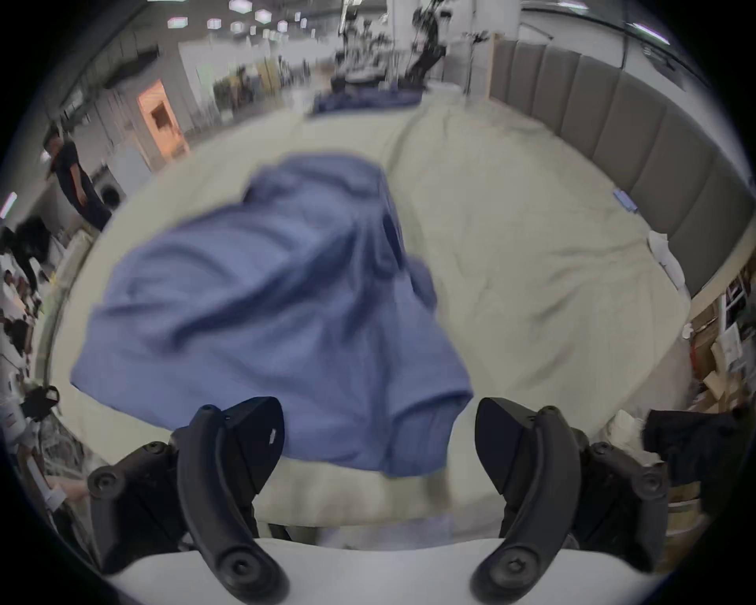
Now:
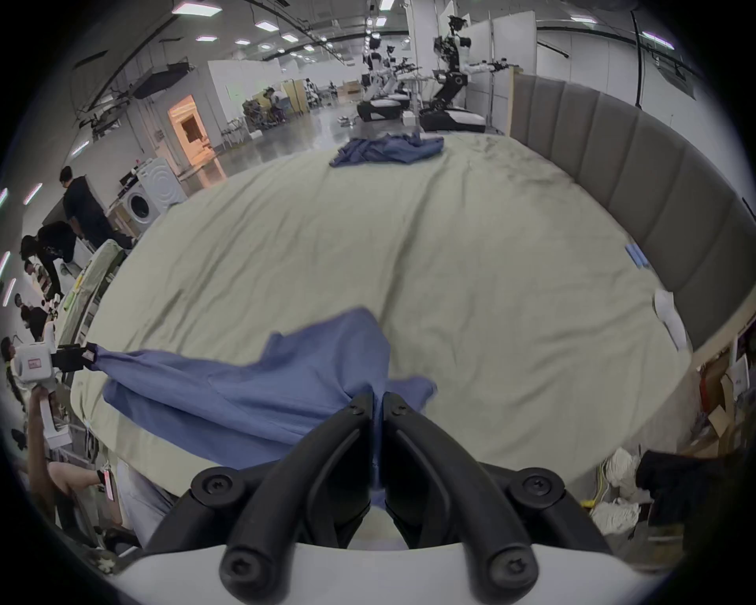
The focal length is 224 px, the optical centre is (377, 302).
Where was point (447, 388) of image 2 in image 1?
[456, 298]
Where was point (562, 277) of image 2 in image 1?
[558, 202]
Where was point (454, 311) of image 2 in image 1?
[450, 220]
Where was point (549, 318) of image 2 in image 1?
[553, 234]
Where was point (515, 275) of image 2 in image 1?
[510, 194]
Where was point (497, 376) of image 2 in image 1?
[512, 285]
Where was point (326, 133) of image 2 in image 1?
[298, 107]
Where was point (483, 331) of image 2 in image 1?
[487, 239]
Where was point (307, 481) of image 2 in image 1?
on the gripper
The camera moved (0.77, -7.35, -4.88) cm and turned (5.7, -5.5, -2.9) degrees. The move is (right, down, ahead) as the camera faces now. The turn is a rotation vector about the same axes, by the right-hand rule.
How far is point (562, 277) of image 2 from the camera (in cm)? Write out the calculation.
In image 1: (558, 202)
Lens distortion: too large to triangulate
Depth ~ 28.0 cm
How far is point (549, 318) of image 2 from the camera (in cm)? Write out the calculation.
In image 1: (553, 234)
Lens distortion: too large to triangulate
Depth ~ 24.7 cm
